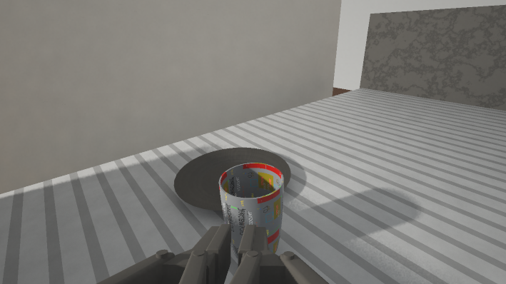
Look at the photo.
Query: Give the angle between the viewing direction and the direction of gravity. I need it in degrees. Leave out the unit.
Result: 65
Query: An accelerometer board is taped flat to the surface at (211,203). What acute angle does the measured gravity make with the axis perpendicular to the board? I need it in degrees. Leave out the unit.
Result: 17
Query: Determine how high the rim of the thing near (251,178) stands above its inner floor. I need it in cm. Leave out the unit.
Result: 11.7
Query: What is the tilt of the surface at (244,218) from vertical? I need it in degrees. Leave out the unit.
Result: 1
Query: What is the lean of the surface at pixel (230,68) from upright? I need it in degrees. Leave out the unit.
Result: 0
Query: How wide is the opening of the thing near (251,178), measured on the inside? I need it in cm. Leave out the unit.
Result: 8.4
